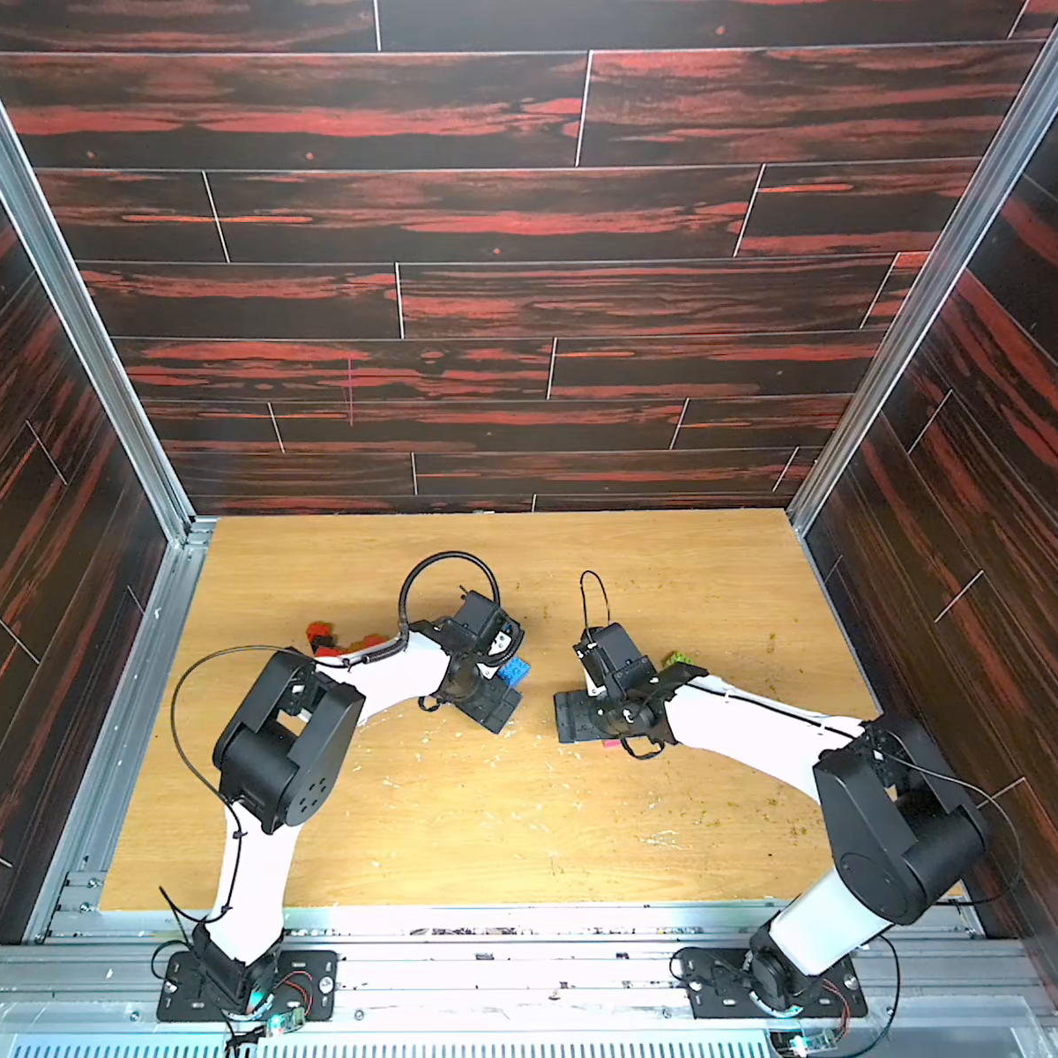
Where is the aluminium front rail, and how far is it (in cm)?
(415, 981), 76.4 cm
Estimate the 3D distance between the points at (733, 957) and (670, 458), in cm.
76.7
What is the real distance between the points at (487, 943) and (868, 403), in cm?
98.3
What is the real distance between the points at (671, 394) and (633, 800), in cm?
62.8
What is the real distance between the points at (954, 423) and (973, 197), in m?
0.272
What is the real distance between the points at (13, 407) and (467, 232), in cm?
61.7
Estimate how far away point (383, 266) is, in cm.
87.0
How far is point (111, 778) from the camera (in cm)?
93.8
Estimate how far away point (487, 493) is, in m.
1.213
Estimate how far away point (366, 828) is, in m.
0.879
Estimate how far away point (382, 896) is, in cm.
82.7
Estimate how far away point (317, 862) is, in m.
0.853
